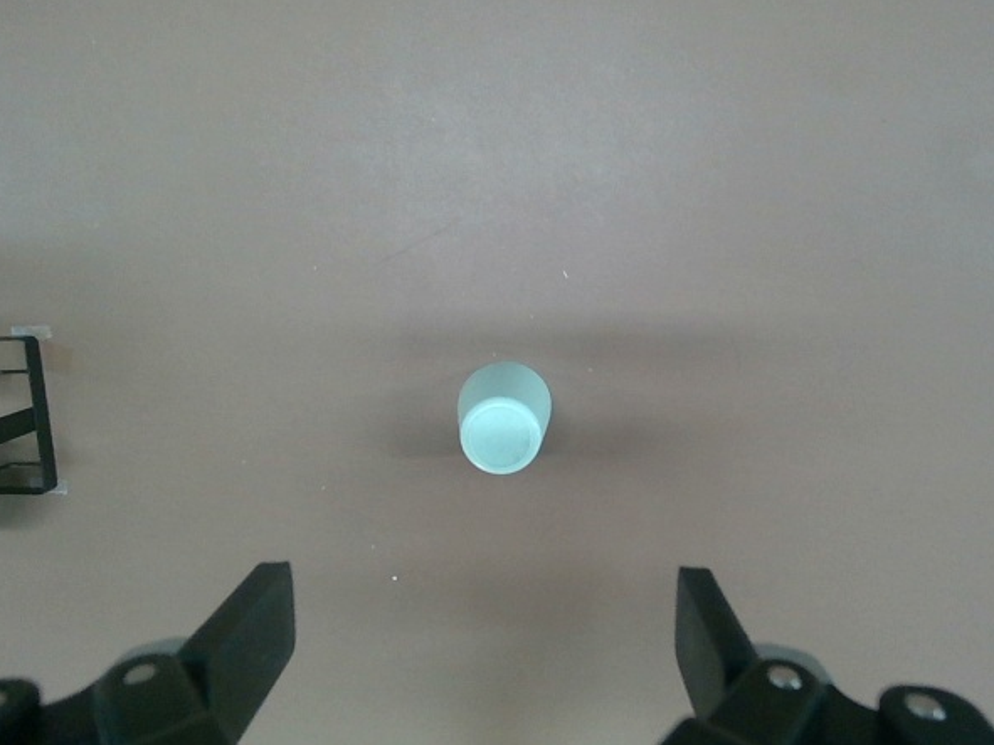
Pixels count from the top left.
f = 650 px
Is my end effector aligned on the light blue cup at [505, 402] inside 2.8 centimeters?
Answer: Yes
